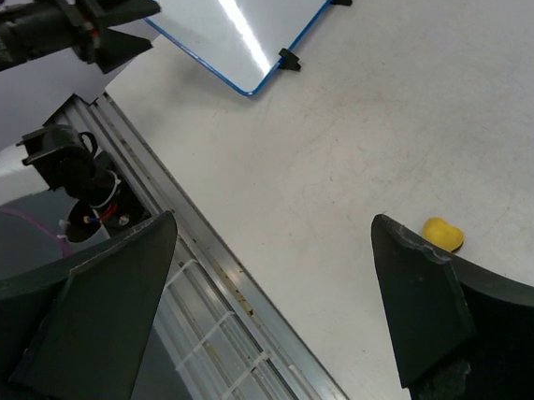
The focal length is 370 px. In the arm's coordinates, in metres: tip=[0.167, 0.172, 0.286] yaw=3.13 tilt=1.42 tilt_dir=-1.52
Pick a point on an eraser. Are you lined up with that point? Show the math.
Eraser: at (441, 234)
Spot straight below the gripper: (383, 324)
Error right in the picture: about 0.071 m
Error up in the picture: about 0.079 m
Picture right, in the arm's axes = (cos(yaw), sin(yaw)) = (cos(3.13), sin(3.13)) = (-1.000, 0.012)
Picture up, in the arm's axes = (-sin(yaw), cos(yaw)) = (-0.012, -1.000)
Move = error right * picture right + error up * picture up = 0.071 * (-1.000, 0.012) + 0.079 * (-0.012, -1.000) = (-0.072, -0.078) m
New position = tip + move = (0.167, 0.172) + (-0.072, -0.078) = (0.095, 0.094) m
Length of the move = sqrt((-0.072)^2 + (-0.078)^2) = 0.106 m
Lined up (within 0.02 m)? 0.106 >= 0.02, so no
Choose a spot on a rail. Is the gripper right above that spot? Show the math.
Rail: at (223, 278)
Spot straight below the gripper: (383, 324)
Error right in the picture: about -0.195 m
Error up in the picture: about 0.066 m
Picture right, in the arm's axes = (cos(yaw), sin(yaw)) = (cos(3.13), sin(3.13)) = (-1.000, 0.012)
Picture up, in the arm's axes = (-sin(yaw), cos(yaw)) = (-0.012, -1.000)
Move = error right * picture right + error up * picture up = -0.195 * (-1.000, 0.012) + 0.066 * (-0.012, -1.000) = (0.194, -0.068) m
New position = tip + move = (0.167, 0.172) + (0.194, -0.068) = (0.361, 0.104) m
Length of the move = sqrt(0.194^2 + (-0.068)^2) = 0.206 m
Lined up (within 0.02 m)? 0.206 >= 0.02, so no
